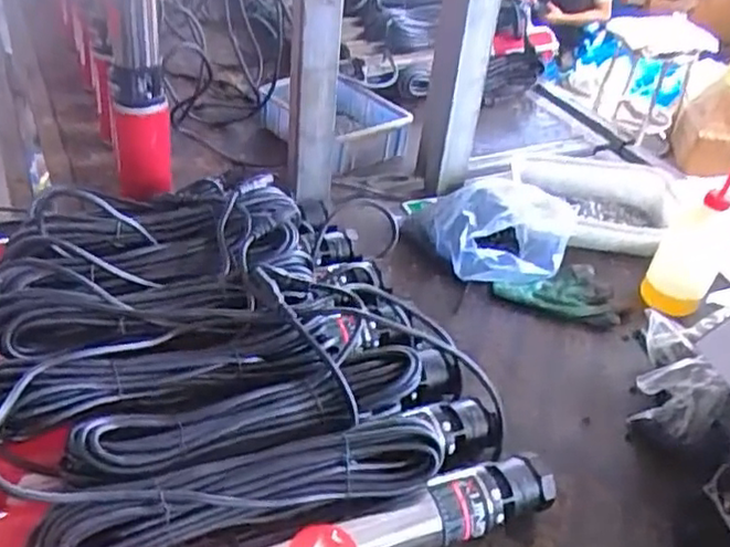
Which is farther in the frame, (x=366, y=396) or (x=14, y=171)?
(x=14, y=171)

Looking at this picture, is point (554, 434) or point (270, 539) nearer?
point (270, 539)

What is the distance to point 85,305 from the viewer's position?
2.251ft

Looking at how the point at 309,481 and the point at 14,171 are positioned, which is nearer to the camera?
the point at 309,481

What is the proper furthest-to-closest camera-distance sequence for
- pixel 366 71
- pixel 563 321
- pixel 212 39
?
pixel 212 39
pixel 366 71
pixel 563 321

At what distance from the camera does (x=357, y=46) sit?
5.077ft

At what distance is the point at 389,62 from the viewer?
4.705ft

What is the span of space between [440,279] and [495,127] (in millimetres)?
568

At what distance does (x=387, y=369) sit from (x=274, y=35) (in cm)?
108.5

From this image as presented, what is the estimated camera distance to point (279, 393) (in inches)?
26.39

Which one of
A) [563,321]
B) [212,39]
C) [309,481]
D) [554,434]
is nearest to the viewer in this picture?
[309,481]

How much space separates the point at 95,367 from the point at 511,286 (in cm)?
58.0

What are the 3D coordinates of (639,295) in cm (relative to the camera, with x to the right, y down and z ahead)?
(38.7, 3.1, 102.8)

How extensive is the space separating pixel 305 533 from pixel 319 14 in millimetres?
618

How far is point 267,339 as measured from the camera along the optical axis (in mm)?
711

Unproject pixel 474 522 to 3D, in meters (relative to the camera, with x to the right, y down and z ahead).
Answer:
(0.099, 0.228, 0.654)

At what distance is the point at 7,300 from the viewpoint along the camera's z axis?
2.198 feet

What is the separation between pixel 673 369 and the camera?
823 mm

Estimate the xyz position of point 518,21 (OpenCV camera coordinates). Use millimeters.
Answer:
(363, -602, 1689)

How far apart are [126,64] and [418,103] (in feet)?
2.480

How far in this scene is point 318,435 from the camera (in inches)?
24.86

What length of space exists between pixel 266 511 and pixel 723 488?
46.5 centimetres

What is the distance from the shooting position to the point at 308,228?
97.4 cm
